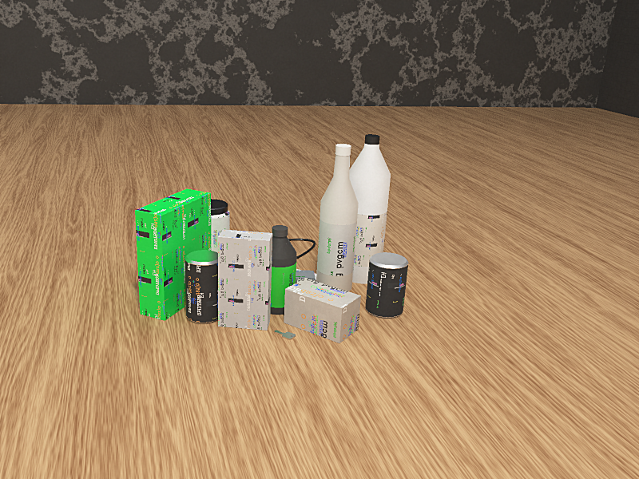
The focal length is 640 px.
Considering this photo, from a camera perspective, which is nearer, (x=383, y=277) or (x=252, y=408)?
(x=252, y=408)

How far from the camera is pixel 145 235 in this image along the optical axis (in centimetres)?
112.7

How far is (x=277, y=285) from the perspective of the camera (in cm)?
119.7

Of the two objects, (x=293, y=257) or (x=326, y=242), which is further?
(x=326, y=242)

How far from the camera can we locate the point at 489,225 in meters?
1.79

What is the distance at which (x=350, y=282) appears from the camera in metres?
1.33

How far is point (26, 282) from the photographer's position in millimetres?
1293

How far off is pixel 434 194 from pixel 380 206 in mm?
778

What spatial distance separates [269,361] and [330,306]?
143 millimetres

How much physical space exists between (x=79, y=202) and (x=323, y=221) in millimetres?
851

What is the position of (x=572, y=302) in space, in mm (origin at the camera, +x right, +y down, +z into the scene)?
(528, 133, 1339)

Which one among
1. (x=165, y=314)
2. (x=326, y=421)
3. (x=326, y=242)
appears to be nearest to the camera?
(x=326, y=421)

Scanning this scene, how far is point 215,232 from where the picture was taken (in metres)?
1.37

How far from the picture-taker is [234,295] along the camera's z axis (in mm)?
1138

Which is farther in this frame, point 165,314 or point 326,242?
point 326,242

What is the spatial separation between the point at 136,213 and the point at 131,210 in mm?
659

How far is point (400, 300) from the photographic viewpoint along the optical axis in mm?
1222

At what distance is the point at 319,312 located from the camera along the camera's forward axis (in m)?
1.14

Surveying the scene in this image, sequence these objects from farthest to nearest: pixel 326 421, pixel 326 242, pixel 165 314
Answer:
pixel 326 242, pixel 165 314, pixel 326 421

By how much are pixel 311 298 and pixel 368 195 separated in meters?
0.28

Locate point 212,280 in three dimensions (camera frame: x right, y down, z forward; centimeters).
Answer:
(-19.0, 7.3, 114.2)

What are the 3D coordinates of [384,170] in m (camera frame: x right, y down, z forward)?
(0.133, -0.141, 1.307)

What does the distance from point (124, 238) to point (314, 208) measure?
1.814 feet
